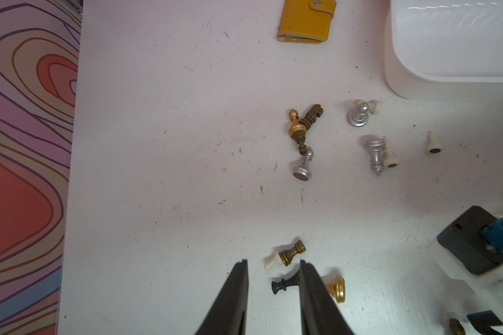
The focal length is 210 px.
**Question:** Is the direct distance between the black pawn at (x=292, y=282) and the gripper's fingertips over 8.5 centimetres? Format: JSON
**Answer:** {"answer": true}

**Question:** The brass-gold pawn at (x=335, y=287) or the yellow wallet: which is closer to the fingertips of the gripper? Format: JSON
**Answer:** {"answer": "brass-gold pawn"}

